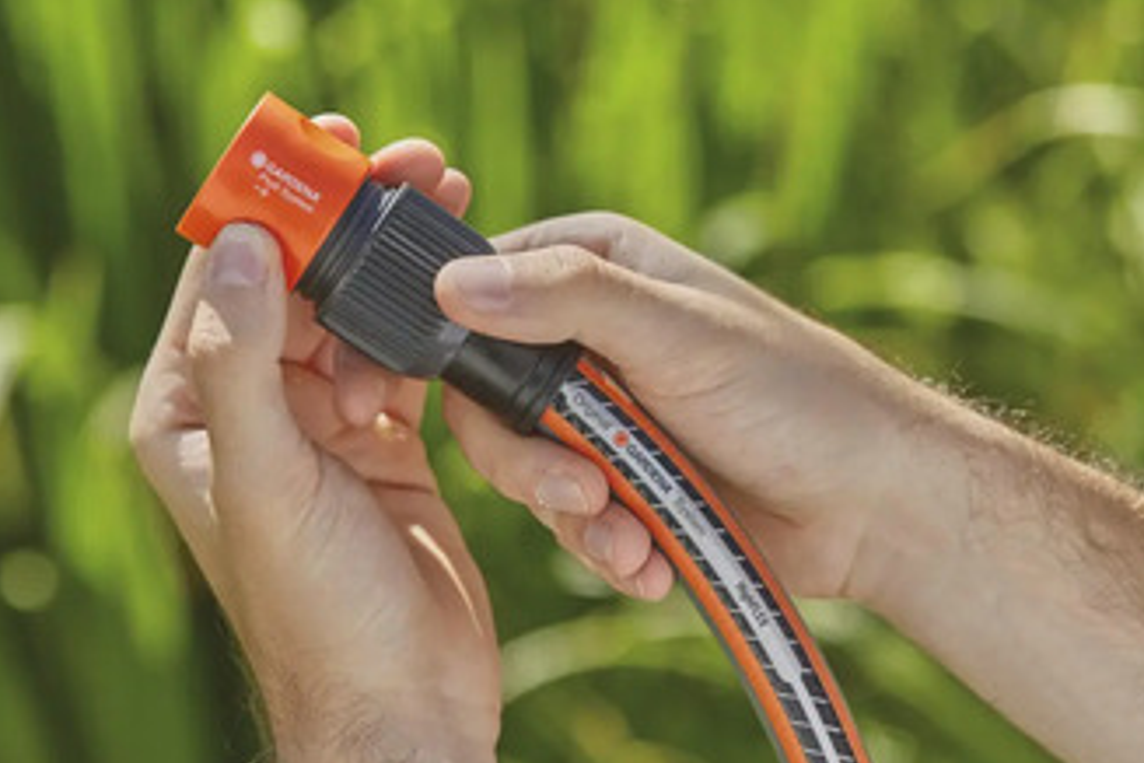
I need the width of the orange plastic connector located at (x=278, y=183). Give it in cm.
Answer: It's about 3.0cm across.
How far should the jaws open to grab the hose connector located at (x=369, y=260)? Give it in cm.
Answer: Around 3.2cm across.
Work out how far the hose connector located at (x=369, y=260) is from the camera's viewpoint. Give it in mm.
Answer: The depth is 701mm.
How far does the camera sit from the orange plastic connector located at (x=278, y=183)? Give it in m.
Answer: Approximately 0.698m.
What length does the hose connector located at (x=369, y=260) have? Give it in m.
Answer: Estimated 0.081m.
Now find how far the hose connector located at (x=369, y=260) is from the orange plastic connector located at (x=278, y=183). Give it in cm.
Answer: roughly 2.3cm
